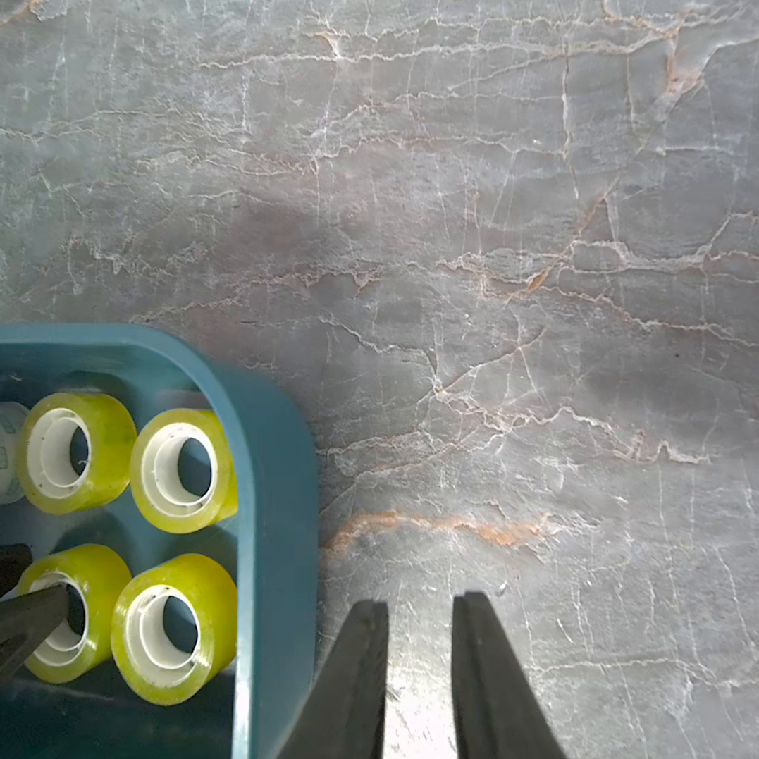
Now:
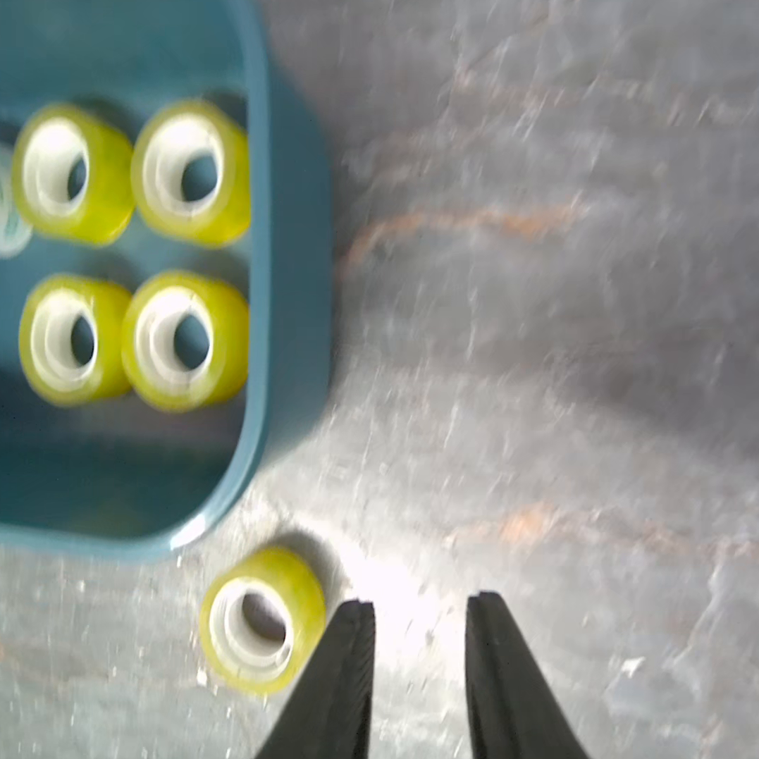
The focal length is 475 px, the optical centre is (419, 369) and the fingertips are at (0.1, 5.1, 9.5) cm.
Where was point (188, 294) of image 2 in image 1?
[179, 588]
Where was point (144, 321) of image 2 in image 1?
[135, 608]
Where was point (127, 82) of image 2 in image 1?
[126, 370]
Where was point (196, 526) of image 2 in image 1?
out of view
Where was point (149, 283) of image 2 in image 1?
[144, 576]
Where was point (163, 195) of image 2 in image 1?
[160, 488]
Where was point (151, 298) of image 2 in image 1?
[144, 589]
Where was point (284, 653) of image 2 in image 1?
out of view
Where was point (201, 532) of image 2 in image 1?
out of view
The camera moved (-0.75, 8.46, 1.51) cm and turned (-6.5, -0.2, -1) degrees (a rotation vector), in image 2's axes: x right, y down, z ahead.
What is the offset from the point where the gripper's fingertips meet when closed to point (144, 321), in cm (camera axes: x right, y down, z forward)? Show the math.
In image 1: (135, 608)
Lens distortion: small, but non-square pixels can throw off triangulation
Depth by eye ~ 18.6 cm
Right of the camera ~ -10.8 cm
Down from the camera ~ -1.7 cm
From the fingertips = (right, down, depth) - fingertips = (-10.8, -1.7, 18.6) - (0.1, 5.1, 9.5) = (-10.9, -6.8, 9.1) cm
Between the fingers? no
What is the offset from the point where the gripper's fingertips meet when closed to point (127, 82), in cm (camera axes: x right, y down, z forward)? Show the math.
In image 1: (126, 370)
Lens distortion: small, but non-square pixels can throw off triangulation
Depth by eye ~ 20.2 cm
Right of the camera ~ -12.5 cm
Down from the camera ~ -11.4 cm
From the fingertips = (right, down, depth) - fingertips = (-12.5, -11.4, 20.2) - (0.1, 5.1, 9.5) = (-12.6, -16.5, 10.7) cm
Between the fingers? no
